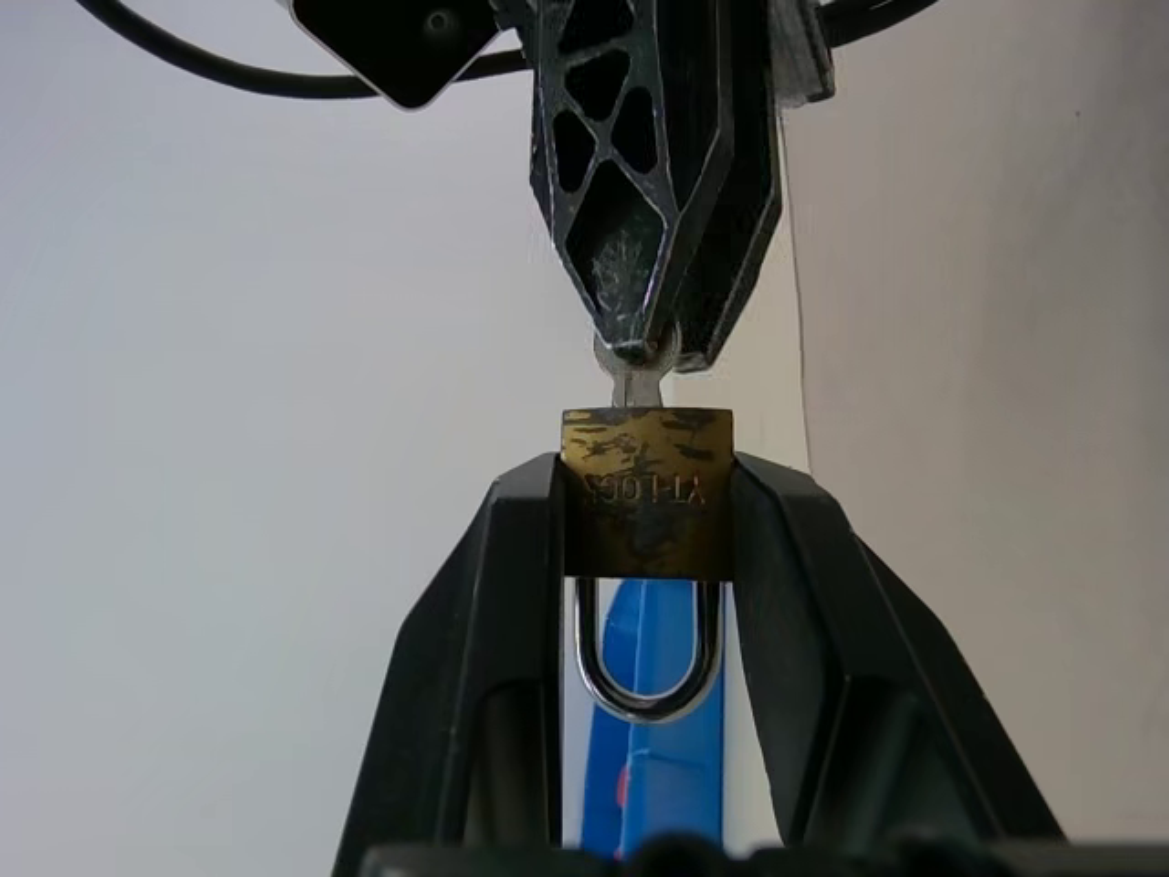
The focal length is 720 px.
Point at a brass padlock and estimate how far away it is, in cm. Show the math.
Position in the image: (649, 490)
Edges: (646, 408), (646, 576)
Apparent size = 576 - 408 = 168 px
Physical size ≈ 2.1 cm
Distance from the camera = focal length × physical size / apparent size = 720 × 2.1 / 168 = 9.0 cm
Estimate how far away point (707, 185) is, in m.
0.086
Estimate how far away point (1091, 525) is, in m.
0.173
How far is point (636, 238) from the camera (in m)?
0.090
